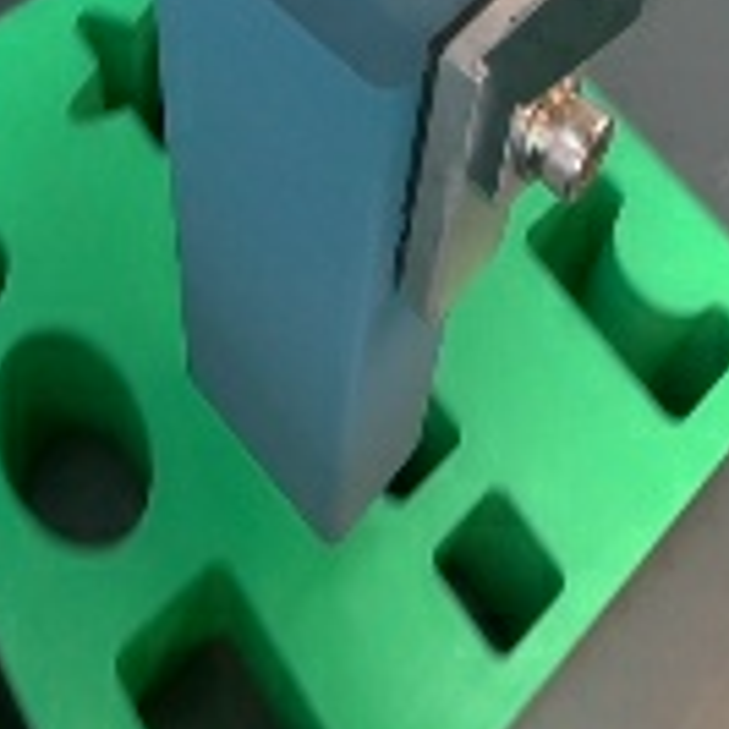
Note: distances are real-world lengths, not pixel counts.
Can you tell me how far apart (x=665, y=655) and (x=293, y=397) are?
0.16 m

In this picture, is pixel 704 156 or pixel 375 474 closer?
pixel 375 474

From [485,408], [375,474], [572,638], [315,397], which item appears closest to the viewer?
[315,397]

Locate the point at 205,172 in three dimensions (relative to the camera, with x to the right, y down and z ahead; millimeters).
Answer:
(-30, -27, 160)

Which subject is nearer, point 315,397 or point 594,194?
point 315,397

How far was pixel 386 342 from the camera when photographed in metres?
0.16

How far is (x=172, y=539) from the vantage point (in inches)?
8.72

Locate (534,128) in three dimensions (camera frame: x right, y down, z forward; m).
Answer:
(0.022, -0.023, 0.114)

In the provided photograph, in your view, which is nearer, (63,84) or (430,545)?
(430,545)

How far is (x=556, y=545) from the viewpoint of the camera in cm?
23.7

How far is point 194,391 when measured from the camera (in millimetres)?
238

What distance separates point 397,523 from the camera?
0.23 m

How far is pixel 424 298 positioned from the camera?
0.462 feet

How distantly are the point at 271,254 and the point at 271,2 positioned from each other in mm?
45

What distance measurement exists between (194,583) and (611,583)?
4.29 inches

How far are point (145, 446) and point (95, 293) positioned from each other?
0.121 ft

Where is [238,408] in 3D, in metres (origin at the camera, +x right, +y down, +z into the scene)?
(-0.030, 0.008, 0.204)

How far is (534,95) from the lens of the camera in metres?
0.11

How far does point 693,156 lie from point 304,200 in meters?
0.27

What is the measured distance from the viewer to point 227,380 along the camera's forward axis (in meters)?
0.20

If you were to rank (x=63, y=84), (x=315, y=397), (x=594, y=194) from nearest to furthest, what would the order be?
(x=315, y=397)
(x=63, y=84)
(x=594, y=194)

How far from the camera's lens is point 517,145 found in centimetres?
11.5

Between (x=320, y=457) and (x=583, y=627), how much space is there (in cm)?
8.7
